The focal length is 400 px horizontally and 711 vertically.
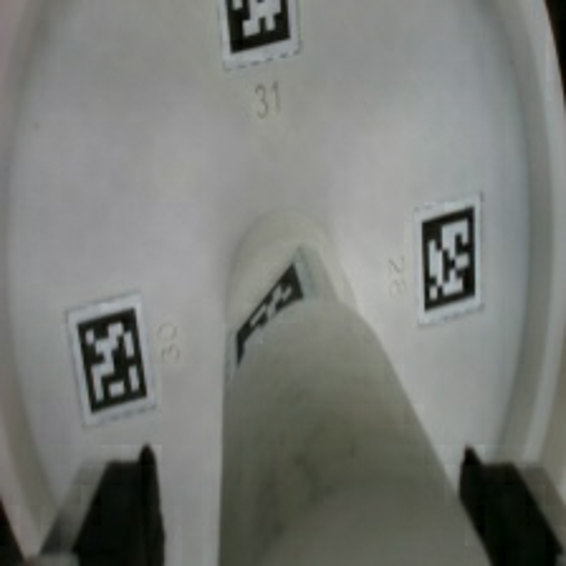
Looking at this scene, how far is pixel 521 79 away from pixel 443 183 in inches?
1.26

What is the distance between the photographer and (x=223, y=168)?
5.52 inches

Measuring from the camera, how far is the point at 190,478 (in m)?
0.157

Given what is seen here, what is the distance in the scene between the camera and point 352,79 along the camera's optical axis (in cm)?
14.0

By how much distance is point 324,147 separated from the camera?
14.3 centimetres

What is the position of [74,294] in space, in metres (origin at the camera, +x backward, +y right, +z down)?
(-0.141, -0.075, 0.003)

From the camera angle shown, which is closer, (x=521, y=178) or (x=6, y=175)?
(x=6, y=175)

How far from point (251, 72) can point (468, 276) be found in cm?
9.3

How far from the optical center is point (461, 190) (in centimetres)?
15.0

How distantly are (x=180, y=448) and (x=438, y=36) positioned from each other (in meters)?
0.127

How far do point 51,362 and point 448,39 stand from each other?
155 mm

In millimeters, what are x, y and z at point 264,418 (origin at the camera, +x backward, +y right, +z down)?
(-75, -4, 15)

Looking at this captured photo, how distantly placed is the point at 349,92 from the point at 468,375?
3.18 inches

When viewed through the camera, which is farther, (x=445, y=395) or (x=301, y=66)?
(x=445, y=395)

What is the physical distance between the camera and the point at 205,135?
13.8cm

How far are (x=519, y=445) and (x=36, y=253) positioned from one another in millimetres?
185

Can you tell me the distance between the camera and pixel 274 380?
7.3 cm

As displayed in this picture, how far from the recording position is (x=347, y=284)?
0.148 m

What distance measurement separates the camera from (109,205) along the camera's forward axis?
5.43 inches

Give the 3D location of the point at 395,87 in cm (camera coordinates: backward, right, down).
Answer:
(-14.2, 3.8, -3.8)
